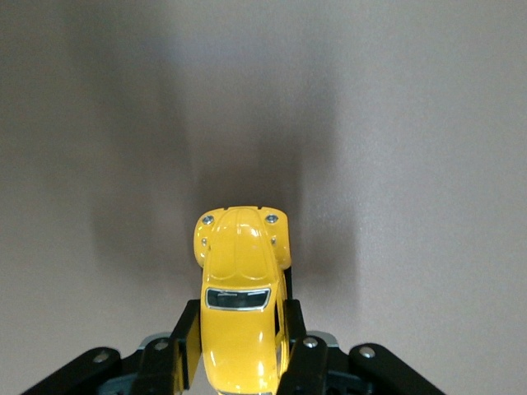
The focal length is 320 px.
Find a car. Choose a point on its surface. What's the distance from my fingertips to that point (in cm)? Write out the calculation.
Where the fingertips would meet: at (244, 314), depth ≈ 16.4 cm
Car: at (240, 297), depth ≈ 13.1 cm
Forward = object depth - fingertip depth = 13.1 - 16.4 = -3.3 cm
Right of the fingertips ≈ 0.1 cm
Down from the fingertips ≈ -1.9 cm
Straight-line distance = √(forward² + right² + down²) = √((-3.3)² + 0.1² + (-1.9)²) = 3.8 cm
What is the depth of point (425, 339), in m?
0.174
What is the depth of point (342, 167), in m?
0.163
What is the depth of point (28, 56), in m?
0.162
